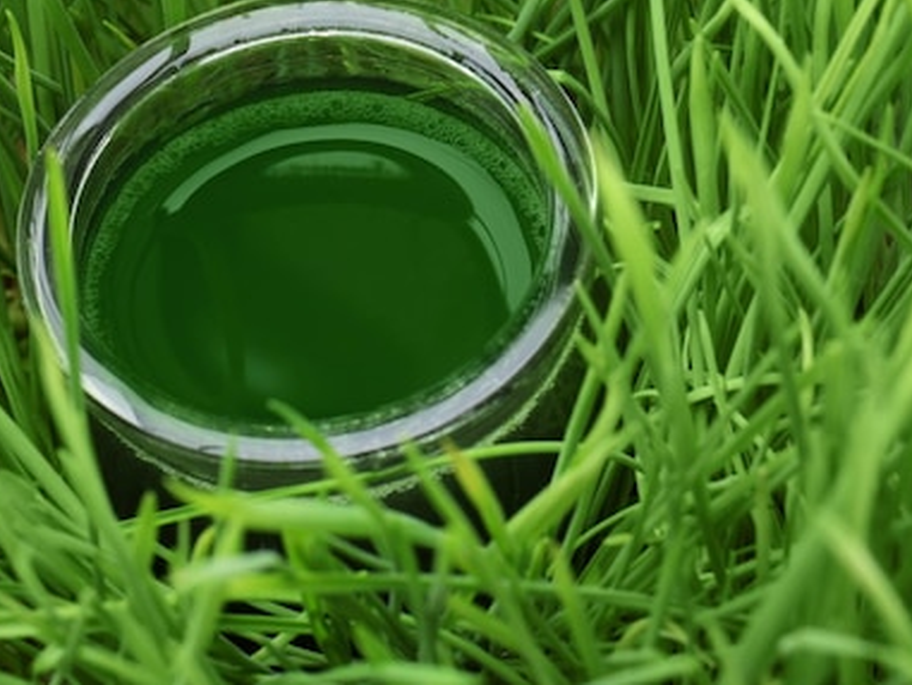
How far off is the green juice @ (x=314, y=257) from the jar rim @ (x=309, y=25), in cm? Answer in JSON.
Answer: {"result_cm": 2.7}
I want to know how far the green juice is from the camera. Measure in cm. Answer in JSON.
Answer: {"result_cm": 28.6}
I'd like to know the distance between the glass jar @ (x=312, y=243) and the surface at (x=300, y=29). Measure in cm. Answer in JSON.
Answer: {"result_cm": 2.5}
